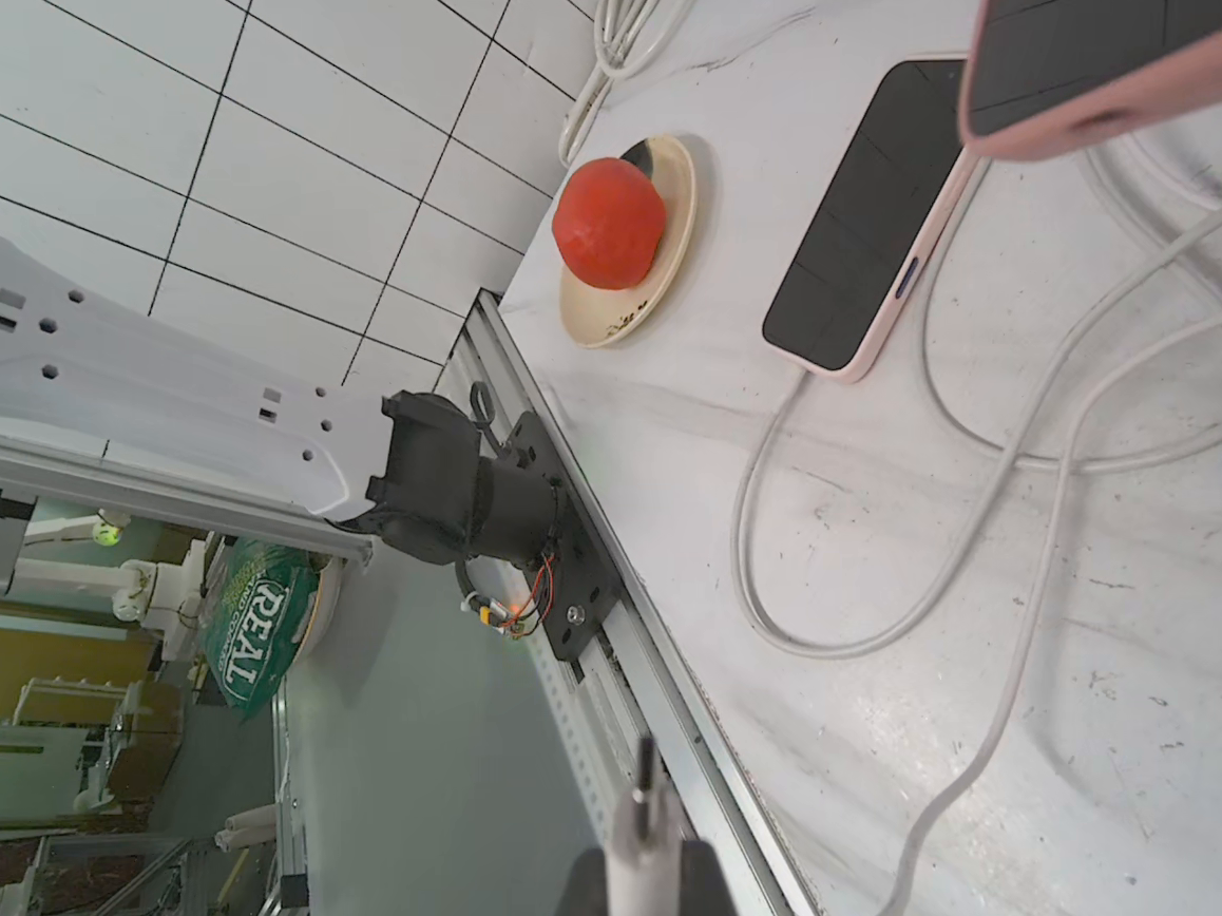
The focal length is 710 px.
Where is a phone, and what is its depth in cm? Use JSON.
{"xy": [899, 184], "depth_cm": 35.0}
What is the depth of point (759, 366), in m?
0.41
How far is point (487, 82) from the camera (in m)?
0.63
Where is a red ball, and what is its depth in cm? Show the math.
Position in the image: (611, 206)
Edges: (556, 204), (658, 241)
Size in the image = √((658 - 556)² + (241 - 204)²) = 109 px
Actual size ≈ 7.4 cm
Depth = focal length × actual size / size in the image = 710 × 7.4 / 109 = 48.2 cm
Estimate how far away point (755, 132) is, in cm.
46.0
